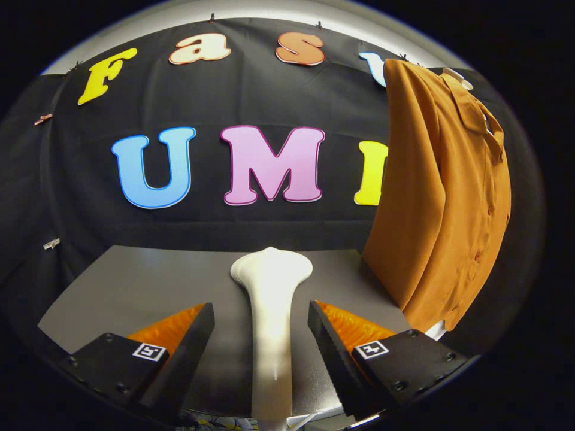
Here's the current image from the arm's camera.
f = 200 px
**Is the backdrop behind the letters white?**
No, it's black.

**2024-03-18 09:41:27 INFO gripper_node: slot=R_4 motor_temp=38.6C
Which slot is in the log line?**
R_4

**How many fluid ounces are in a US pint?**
There are 16 US fluid ounces in a US pint.

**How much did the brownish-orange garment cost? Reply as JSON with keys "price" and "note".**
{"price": null, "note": "can't tell from the photo"}

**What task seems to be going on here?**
It looks like a gripper is being used to handle a garment on a white stand.

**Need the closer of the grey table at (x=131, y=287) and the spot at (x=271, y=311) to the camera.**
In this photo, of the grey table at (x=131, y=287) and the spot at (x=271, y=311), the one closer to the camera is the spot at (x=271, y=311).

